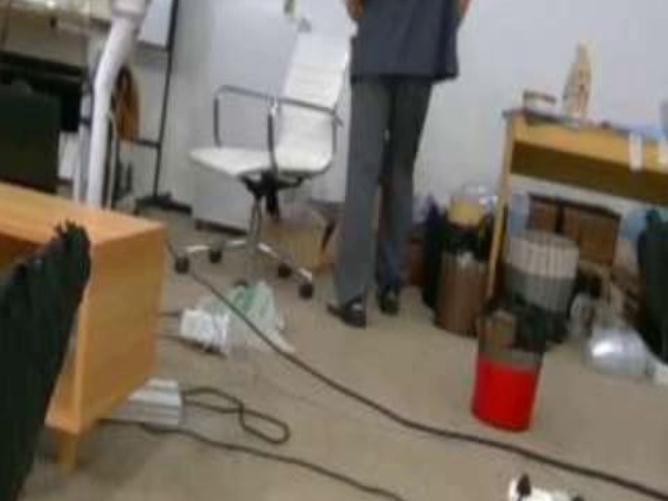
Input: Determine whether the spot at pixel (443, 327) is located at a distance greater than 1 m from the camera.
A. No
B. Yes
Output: B
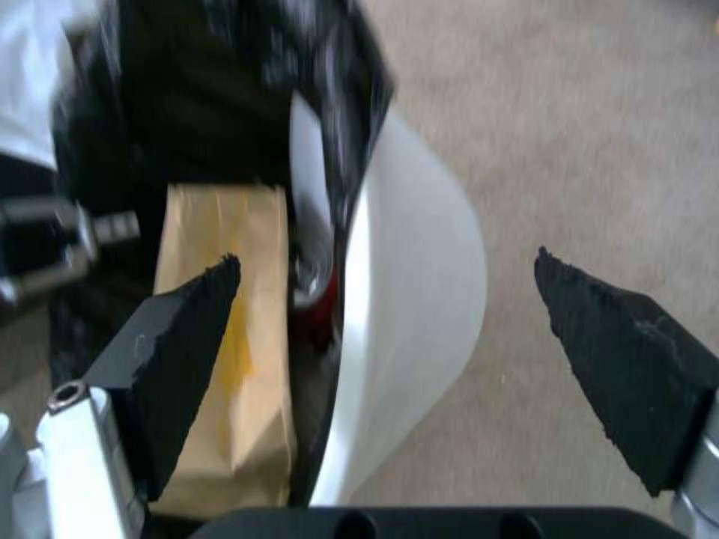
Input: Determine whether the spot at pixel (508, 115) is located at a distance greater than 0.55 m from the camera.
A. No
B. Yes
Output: B
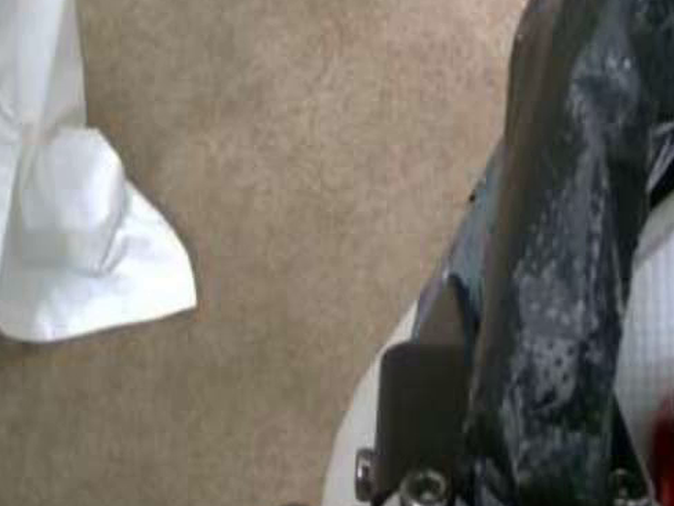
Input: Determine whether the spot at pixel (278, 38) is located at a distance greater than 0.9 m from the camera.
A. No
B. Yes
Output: A
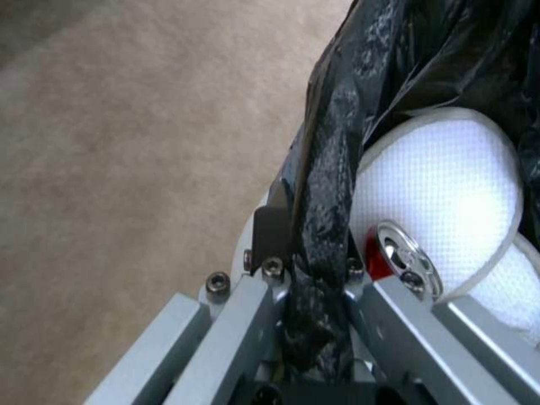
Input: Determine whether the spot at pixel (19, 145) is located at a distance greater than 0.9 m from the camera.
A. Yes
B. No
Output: B
